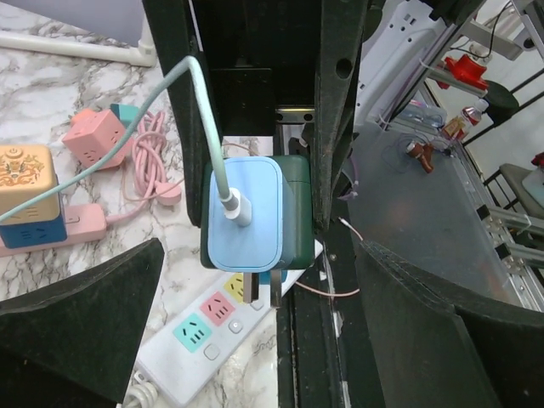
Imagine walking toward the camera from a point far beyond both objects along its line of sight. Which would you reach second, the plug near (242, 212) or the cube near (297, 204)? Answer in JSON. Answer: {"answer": "the plug"}
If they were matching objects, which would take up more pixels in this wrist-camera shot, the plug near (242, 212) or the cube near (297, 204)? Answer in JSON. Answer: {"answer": "the plug"}
